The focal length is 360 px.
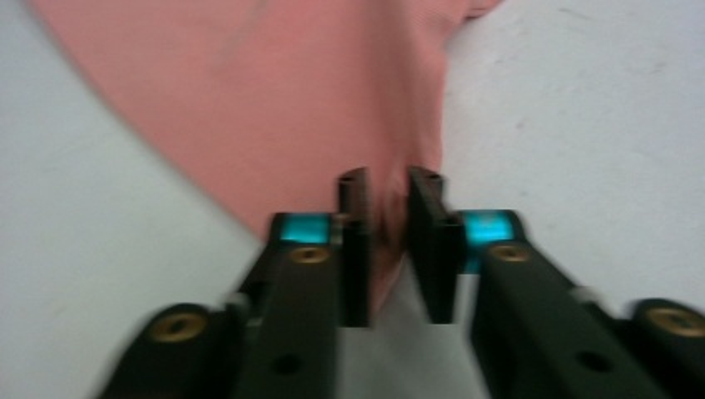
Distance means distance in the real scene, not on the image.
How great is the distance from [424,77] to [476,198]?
0.146 ft

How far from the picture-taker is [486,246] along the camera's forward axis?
72 mm

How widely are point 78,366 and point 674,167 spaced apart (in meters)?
0.192

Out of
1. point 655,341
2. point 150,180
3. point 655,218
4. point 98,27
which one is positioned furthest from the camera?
point 98,27

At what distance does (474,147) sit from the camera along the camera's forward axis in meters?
0.126

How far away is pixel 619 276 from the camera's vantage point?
101 mm

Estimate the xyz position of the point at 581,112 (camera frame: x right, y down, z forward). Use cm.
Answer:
(8.2, -3.1, 12.9)

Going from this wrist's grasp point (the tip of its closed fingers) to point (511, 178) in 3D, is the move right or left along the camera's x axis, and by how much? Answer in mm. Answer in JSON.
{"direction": "right", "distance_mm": 44}

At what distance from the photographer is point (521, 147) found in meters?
0.124

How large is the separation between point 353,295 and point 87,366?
85 mm

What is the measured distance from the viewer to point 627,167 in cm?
11.7

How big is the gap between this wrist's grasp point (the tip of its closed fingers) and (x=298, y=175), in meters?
0.031

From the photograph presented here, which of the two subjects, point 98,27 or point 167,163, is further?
point 98,27

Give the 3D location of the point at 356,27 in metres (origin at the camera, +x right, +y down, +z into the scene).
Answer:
(0.002, -0.075, 0.157)

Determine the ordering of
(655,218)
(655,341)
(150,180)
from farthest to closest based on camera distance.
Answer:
(150,180) > (655,218) > (655,341)

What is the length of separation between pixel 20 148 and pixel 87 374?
10.3 cm

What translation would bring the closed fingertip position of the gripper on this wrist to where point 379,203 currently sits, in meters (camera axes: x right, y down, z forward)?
(-0.001, -0.005, -0.008)

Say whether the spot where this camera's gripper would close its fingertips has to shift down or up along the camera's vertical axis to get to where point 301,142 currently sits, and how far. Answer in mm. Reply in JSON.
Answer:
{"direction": "up", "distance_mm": 27}

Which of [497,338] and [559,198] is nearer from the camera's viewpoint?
[497,338]

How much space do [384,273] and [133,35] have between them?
6.74 inches

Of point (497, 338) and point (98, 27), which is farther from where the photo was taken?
point (98, 27)

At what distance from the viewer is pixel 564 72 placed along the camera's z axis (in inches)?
5.46

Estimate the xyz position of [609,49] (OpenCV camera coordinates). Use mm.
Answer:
(102, -60, 142)

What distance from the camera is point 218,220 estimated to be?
0.122 metres

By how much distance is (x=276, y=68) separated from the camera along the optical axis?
0.491ft

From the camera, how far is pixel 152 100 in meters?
0.148

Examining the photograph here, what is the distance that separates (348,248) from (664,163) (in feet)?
0.368
